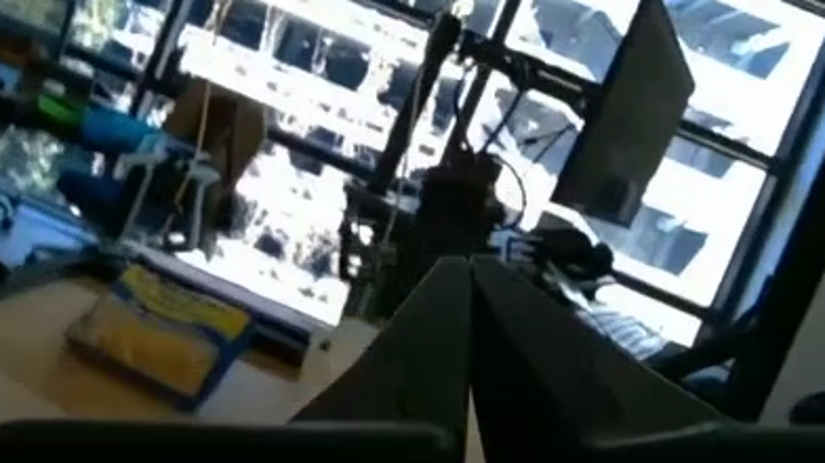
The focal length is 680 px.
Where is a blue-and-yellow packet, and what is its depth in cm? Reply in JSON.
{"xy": [167, 333], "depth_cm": 60.1}
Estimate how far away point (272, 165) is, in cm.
322.8
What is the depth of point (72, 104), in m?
2.197
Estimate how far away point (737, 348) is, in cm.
73.6
